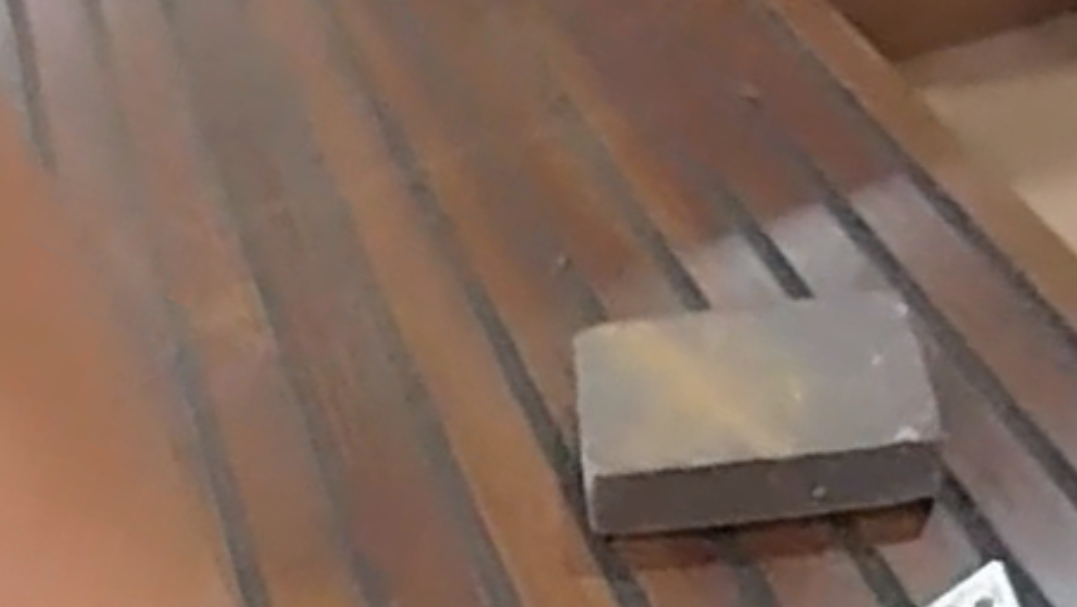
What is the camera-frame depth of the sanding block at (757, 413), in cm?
49.8
